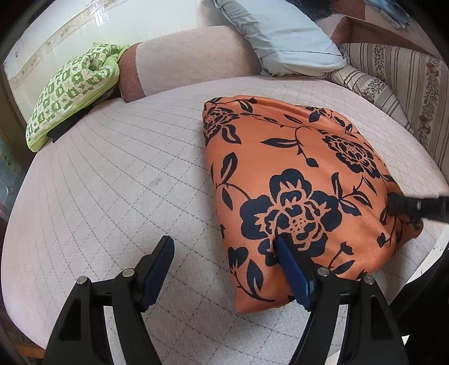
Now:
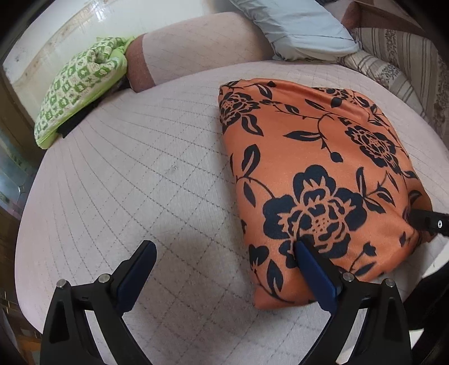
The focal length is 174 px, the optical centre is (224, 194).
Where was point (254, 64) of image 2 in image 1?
[241, 79]
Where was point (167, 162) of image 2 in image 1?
[152, 174]
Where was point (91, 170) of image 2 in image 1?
[78, 177]
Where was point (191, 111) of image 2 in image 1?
[177, 124]
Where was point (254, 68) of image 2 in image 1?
[241, 83]
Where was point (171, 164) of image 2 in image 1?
[155, 176]
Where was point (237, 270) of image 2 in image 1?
[214, 279]
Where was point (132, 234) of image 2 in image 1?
[116, 242]
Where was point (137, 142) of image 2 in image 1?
[124, 152]
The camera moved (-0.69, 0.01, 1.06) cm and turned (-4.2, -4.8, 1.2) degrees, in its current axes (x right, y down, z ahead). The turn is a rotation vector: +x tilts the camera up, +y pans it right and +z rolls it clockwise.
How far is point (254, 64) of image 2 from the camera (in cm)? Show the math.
Match in image 1: (241, 79)
Lens distortion: too large to triangulate
Depth by eye ≈ 45.5 cm
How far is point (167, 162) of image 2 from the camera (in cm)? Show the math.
Match in image 1: (152, 174)
Lens distortion: too large to triangulate
Depth by eye ≈ 25.8 cm
